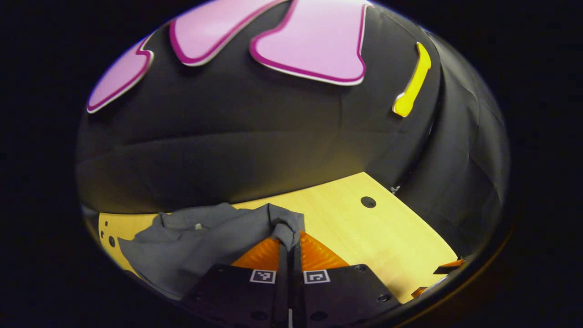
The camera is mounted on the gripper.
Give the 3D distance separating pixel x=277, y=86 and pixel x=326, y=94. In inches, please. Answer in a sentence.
I'd say 2.6 in.
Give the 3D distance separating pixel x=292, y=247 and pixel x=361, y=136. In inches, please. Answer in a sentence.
I'd say 10.5 in.
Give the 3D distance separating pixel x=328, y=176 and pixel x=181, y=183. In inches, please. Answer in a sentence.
I'd say 13.8 in.
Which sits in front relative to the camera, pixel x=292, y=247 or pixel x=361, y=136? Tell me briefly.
Going with pixel x=292, y=247.
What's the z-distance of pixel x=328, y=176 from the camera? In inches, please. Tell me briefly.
Depth: 15.6 in.
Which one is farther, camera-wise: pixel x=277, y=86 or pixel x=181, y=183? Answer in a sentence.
Pixel x=181, y=183 is the more distant one.
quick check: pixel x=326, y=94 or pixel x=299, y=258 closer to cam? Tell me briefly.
Should be pixel x=299, y=258.
